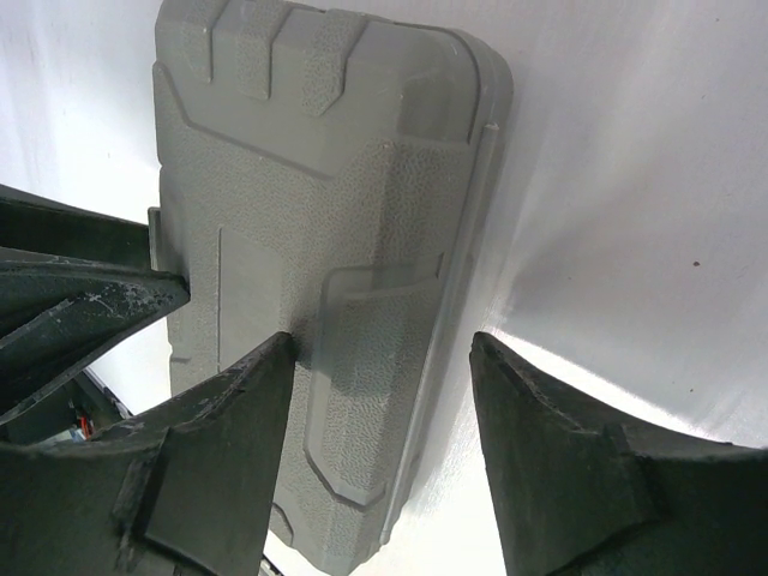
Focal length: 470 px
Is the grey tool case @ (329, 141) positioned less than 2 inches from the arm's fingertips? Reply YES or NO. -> NO
